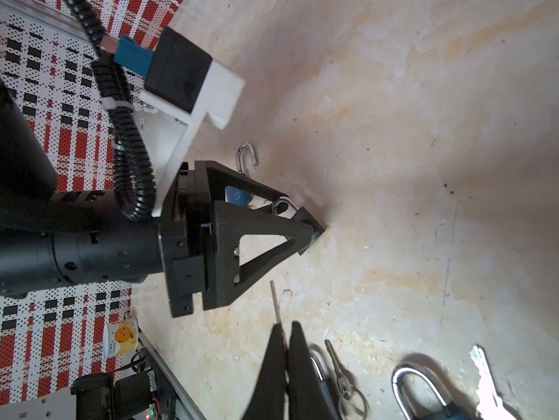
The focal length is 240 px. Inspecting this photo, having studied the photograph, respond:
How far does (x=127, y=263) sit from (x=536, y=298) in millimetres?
221

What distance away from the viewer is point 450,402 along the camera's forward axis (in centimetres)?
13.2

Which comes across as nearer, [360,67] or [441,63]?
[441,63]

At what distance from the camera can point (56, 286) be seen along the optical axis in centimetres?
14.2

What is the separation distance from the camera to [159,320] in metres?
0.50

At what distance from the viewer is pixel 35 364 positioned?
1.943 ft

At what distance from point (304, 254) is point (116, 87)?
0.580 ft

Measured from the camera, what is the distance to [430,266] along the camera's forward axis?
0.15 m

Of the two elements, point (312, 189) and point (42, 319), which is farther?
point (42, 319)

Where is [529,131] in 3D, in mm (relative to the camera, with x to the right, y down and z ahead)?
(128, -38, 118)

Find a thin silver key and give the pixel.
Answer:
(275, 300)

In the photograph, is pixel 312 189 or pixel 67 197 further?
pixel 312 189

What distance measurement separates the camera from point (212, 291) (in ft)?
0.49

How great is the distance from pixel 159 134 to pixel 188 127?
1.9 cm

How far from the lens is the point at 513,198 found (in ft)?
0.40

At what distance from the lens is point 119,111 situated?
118 mm

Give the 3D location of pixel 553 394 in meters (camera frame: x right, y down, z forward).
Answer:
(0.128, 0.081, 0.109)

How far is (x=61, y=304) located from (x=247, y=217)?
0.76m
